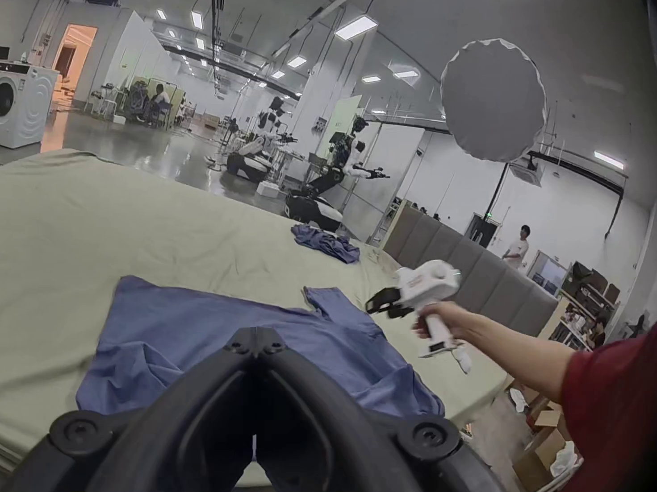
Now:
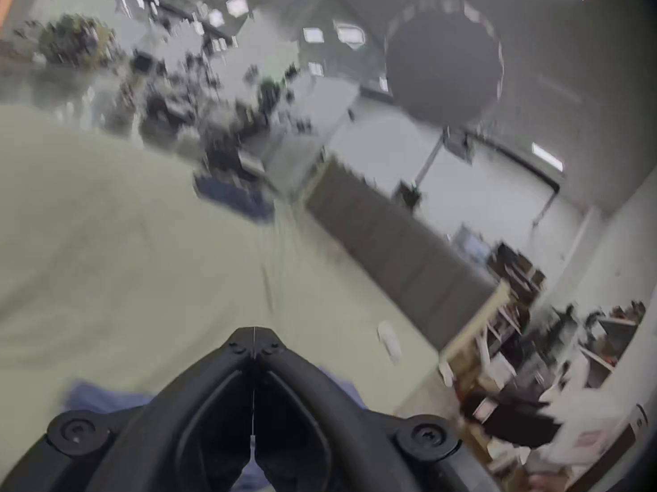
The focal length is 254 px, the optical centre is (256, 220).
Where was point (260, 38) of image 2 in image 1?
[323, 89]
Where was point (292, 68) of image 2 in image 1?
[358, 117]
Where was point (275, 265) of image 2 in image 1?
[366, 297]
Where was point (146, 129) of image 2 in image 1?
[225, 182]
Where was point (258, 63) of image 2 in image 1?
[325, 115]
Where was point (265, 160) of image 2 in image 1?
[341, 206]
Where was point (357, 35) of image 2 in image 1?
[412, 73]
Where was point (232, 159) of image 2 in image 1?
[311, 207]
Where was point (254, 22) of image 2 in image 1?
[317, 77]
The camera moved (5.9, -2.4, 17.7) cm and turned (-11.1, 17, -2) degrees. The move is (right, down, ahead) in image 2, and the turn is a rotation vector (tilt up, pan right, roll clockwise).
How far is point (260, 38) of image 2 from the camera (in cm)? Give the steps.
Same point in image 1: (323, 89)
Lens distortion: too large to triangulate
Depth: about 520.0 cm
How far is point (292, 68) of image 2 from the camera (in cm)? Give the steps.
Same point in image 1: (358, 117)
Lens distortion: too large to triangulate
Depth: about 258.9 cm
